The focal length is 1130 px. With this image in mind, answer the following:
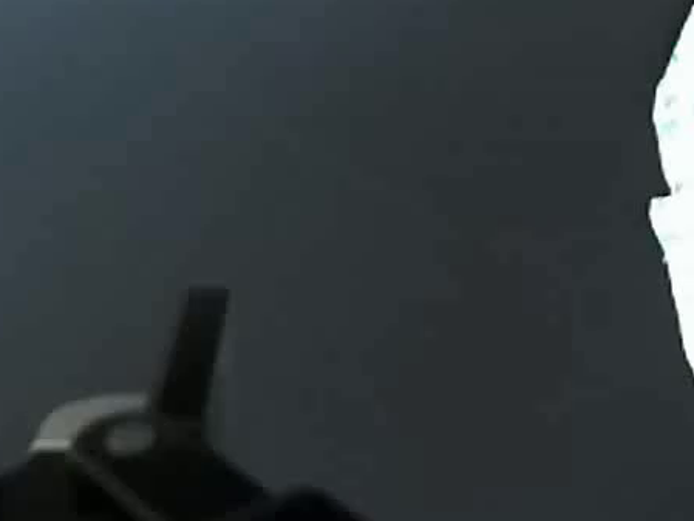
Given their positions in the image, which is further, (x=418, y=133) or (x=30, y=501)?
(x=418, y=133)

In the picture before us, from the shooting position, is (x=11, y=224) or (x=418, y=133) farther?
(x=11, y=224)

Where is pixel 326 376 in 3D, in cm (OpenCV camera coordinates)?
(-1.1, 6.1, 60.1)

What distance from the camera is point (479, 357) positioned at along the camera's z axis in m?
0.581

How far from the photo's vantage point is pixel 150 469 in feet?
0.362

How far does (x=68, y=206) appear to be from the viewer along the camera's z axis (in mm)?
572

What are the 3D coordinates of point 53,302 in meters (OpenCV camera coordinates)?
(-0.157, 0.022, 0.604)

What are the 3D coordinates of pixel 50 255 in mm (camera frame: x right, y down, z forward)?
(-155, -3, 589)

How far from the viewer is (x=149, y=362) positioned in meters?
0.615

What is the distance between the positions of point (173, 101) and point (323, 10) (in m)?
0.087

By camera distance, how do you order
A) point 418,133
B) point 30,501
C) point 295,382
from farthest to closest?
point 295,382, point 418,133, point 30,501

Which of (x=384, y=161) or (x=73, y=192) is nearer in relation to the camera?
(x=384, y=161)

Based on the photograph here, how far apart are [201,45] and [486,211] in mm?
154

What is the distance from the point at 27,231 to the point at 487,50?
25.5 cm

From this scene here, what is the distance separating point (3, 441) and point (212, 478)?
1.935 feet

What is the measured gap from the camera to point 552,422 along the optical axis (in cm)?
59.5

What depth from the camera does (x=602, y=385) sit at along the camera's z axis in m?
0.579

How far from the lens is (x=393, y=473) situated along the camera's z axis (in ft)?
2.059

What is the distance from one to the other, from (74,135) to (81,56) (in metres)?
0.042

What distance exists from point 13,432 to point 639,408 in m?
0.350

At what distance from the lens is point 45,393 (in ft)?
2.093

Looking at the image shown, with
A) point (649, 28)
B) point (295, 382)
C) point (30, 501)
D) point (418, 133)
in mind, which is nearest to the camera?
point (30, 501)

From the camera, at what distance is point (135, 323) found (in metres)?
0.603
